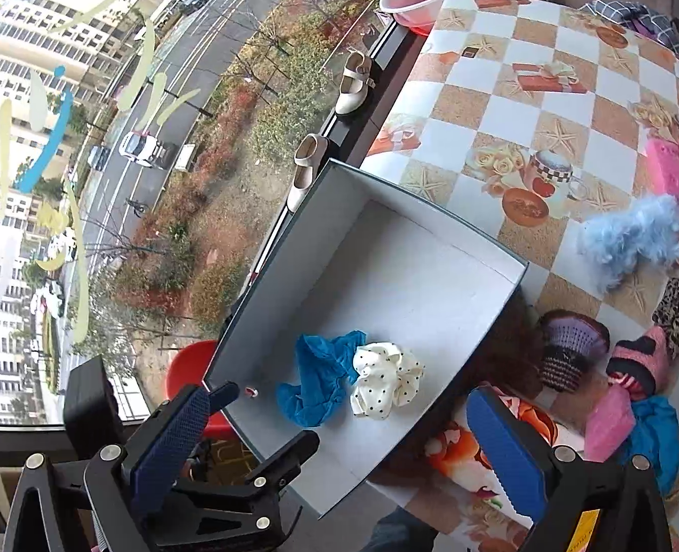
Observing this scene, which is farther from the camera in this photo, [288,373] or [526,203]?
[288,373]

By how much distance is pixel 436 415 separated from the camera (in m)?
0.23

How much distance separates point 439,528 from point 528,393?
0.18 metres

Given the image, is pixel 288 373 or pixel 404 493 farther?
pixel 288 373

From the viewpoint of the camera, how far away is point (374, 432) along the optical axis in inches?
12.35

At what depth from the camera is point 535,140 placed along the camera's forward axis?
28.1 centimetres

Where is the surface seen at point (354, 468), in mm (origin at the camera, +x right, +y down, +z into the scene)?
(18, 222, 313)

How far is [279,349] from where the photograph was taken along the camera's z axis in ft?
1.30

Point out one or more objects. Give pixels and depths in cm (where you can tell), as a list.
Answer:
- box (278, 275): 32.5 cm
- blue cloth (318, 381): 33.2 cm
- white cloth (387, 379): 27.5 cm
- orange printed carton (480, 462)

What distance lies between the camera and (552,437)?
17.9 cm

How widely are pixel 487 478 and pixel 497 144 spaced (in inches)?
13.37

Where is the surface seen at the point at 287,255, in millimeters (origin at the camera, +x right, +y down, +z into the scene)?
(-54, -22, 319)

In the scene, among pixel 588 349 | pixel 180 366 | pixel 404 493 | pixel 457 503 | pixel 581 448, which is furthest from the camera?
pixel 180 366

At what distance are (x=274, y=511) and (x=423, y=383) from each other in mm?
216

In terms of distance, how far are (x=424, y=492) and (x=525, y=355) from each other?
0.595 ft

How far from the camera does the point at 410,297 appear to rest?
32.6cm

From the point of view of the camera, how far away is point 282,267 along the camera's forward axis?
32.3cm

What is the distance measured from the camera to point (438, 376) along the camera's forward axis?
11.60 inches
